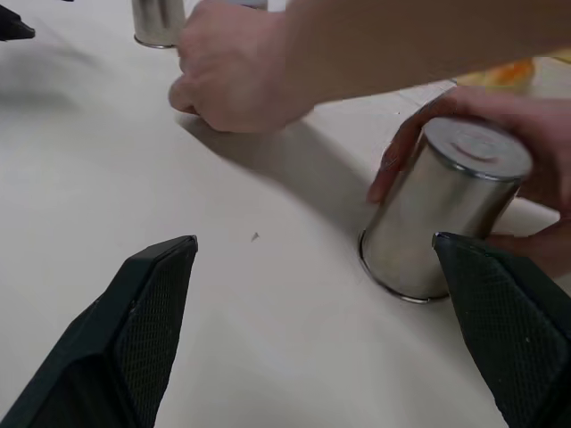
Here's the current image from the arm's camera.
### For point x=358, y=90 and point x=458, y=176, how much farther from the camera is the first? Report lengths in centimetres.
2.5

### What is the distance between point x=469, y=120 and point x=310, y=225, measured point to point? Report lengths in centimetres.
9.9

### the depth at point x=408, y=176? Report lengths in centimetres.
16.2

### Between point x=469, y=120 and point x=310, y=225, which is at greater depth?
point x=310, y=225

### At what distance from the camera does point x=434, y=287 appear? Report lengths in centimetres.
17.7

